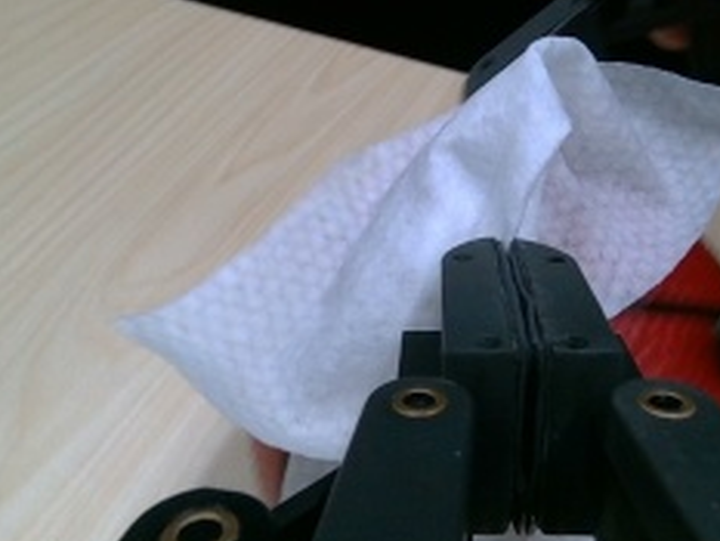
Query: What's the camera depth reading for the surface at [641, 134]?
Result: Looks like 5 inches.
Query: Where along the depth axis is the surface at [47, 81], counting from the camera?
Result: 15 inches from the camera.
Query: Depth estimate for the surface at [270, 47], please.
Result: Close to 16 inches.
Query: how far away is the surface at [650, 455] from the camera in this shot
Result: The surface at [650, 455] sits about 2 inches away.
